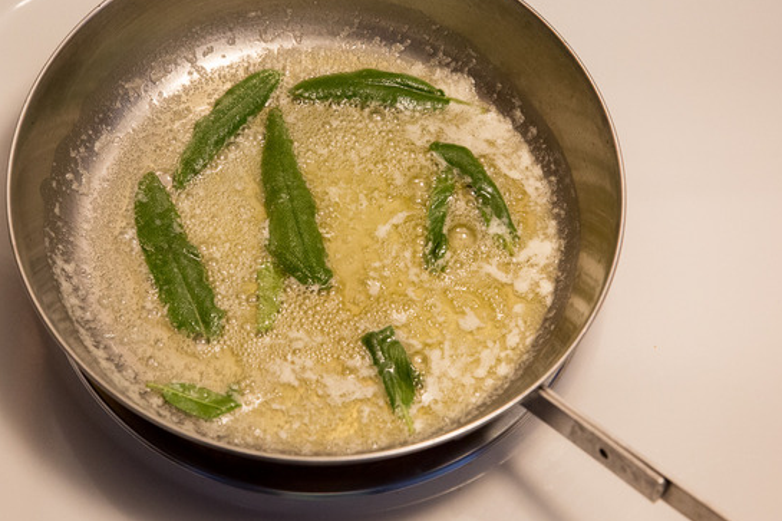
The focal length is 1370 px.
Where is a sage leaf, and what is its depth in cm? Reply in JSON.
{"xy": [290, 210], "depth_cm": 54.5}
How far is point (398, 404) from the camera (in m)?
0.508
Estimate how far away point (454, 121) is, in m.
0.581
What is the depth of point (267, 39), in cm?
59.9
